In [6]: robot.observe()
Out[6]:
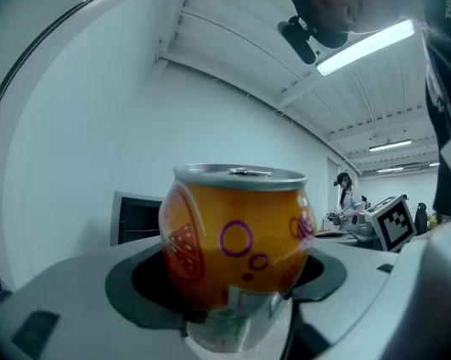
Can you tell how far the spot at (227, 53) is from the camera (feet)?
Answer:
4.0 ft from the camera.
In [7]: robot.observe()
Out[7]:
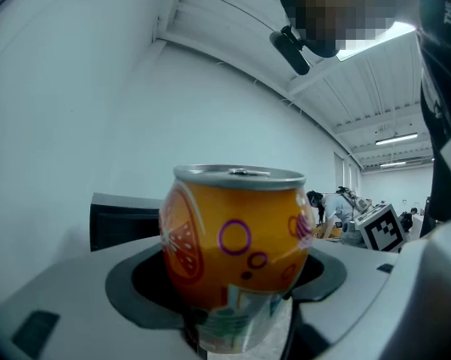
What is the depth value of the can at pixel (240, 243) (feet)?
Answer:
That's 0.2 ft.
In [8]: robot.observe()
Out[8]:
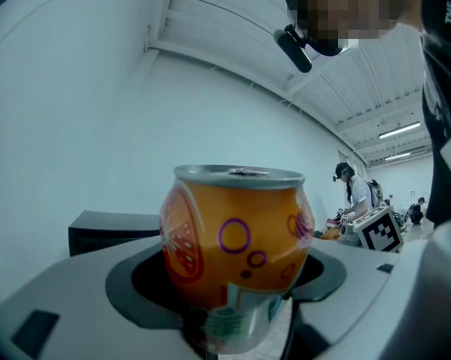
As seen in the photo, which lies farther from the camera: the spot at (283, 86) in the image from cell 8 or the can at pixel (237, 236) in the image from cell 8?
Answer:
It would be the spot at (283, 86) in the image from cell 8.
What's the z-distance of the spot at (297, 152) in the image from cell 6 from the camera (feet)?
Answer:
Roughly 7.2 ft from the viewpoint.
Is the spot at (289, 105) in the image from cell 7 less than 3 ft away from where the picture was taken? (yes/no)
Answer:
No.
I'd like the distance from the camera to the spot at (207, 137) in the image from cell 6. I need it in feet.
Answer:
Close to 5.0 ft.
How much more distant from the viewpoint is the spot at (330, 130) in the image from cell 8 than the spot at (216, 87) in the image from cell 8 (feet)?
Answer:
3.1 ft, approximately.
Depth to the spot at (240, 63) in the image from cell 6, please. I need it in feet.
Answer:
Somewhere near 4.4 ft.
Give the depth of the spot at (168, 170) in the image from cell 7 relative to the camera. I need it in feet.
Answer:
Somewhere near 3.5 ft.
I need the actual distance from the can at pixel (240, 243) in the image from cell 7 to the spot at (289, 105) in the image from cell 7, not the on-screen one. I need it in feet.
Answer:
Looks like 7.9 ft.
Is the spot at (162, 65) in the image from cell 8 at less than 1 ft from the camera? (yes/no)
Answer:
No.
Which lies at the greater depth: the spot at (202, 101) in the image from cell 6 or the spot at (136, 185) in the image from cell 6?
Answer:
The spot at (202, 101) in the image from cell 6 is the farther one.
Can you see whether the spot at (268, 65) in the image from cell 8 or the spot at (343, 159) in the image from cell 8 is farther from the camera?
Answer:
The spot at (343, 159) in the image from cell 8 is deeper.
